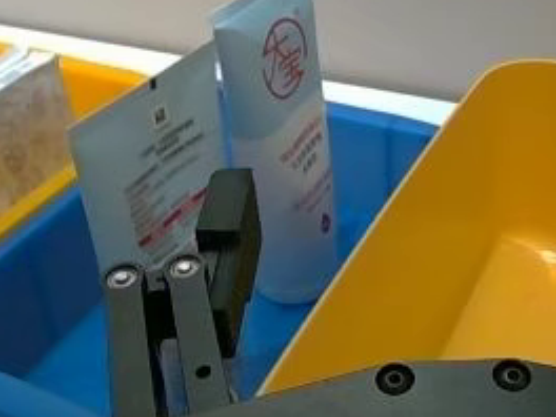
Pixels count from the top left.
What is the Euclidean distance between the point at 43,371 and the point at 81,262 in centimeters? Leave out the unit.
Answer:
5.5
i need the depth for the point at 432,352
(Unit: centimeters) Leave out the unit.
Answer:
41.3
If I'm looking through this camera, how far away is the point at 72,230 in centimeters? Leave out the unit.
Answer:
44.0
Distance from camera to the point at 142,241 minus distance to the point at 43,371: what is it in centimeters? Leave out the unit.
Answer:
-11.6
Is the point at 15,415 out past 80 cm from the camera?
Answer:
No
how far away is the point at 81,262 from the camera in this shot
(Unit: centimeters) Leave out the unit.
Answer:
45.3
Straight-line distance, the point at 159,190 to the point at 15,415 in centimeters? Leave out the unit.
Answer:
9.9
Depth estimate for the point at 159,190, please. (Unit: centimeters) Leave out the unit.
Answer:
32.4
